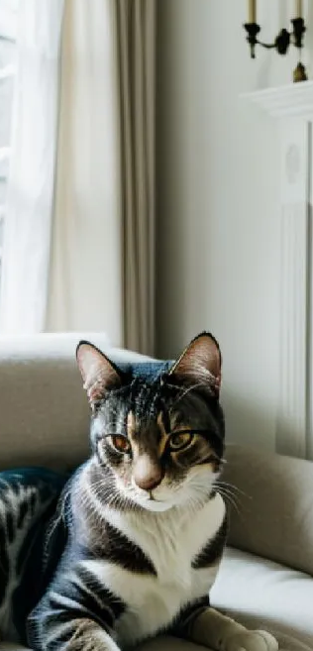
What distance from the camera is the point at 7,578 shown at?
181 centimetres

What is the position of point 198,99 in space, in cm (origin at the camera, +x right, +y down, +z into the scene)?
(14, -75, 316)

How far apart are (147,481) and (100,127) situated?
5.86 feet

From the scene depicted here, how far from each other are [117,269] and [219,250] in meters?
0.34

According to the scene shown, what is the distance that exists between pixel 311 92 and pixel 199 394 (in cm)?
124

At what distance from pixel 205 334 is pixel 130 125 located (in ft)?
5.76

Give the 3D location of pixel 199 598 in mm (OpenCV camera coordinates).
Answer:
(79, 501, 1758)

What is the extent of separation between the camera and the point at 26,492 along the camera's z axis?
1906 mm

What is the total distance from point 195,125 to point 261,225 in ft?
1.57

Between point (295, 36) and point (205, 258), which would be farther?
point (205, 258)

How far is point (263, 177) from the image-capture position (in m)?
2.92

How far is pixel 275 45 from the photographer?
2721 mm

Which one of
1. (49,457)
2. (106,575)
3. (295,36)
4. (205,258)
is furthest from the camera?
(205,258)

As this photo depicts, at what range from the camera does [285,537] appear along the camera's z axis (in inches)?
90.1

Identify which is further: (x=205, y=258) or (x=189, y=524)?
(x=205, y=258)

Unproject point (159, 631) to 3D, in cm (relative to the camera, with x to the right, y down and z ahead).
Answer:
(1, 56, 176)

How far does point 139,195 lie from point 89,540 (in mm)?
1721

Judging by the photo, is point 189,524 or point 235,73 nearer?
point 189,524

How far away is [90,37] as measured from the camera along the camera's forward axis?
3.07 meters

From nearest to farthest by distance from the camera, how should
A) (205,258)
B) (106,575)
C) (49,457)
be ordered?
(106,575), (49,457), (205,258)

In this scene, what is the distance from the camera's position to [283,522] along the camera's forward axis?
91.0 inches

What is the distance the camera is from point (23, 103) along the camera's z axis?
116 inches

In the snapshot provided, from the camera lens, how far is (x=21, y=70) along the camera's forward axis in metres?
2.95
